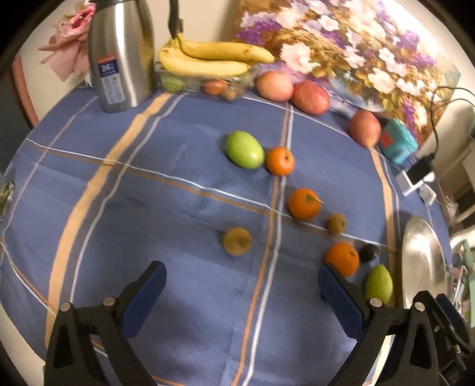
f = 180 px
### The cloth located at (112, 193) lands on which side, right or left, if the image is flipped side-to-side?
right

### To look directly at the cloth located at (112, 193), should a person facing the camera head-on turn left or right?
right

